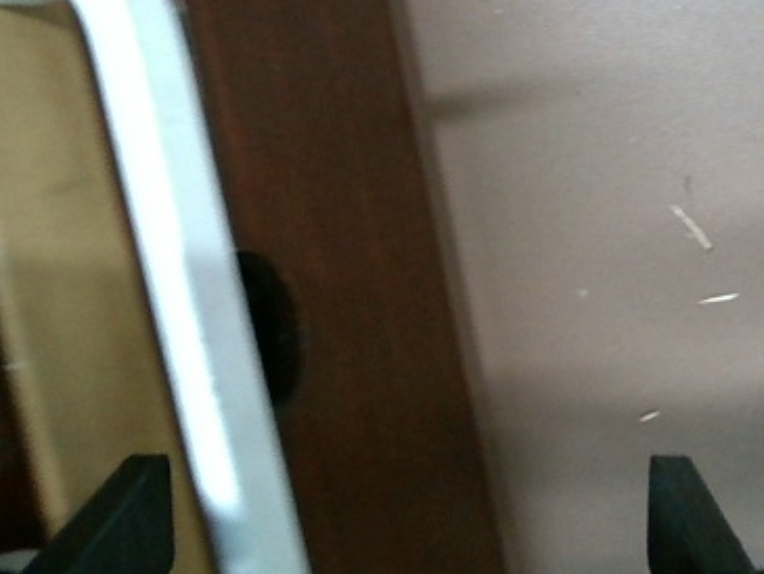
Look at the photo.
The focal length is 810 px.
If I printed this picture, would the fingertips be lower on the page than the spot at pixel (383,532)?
No.

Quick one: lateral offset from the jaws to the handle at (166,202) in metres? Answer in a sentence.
The sideways correction needed to align the end effector with the handle at (166,202) is 0.037 m left.

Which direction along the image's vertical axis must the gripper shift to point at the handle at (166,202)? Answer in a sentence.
To aim directly at the handle at (166,202), the end effector must shift, in its own camera frame, up.

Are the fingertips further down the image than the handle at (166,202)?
Yes.

